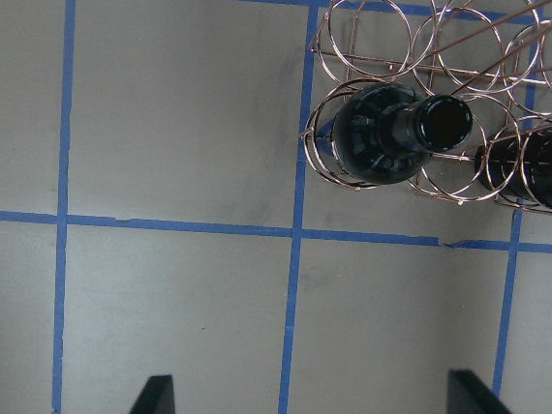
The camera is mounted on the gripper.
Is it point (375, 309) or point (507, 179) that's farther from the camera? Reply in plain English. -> Comparing point (375, 309) with point (507, 179), the object at greater depth is point (375, 309).
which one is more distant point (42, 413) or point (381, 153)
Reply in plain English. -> Measured from the camera, the farther of point (42, 413) and point (381, 153) is point (42, 413).
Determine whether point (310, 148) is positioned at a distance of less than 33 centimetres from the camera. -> no
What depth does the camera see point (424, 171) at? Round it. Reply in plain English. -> The estimated depth of point (424, 171) from the camera is 46 centimetres.
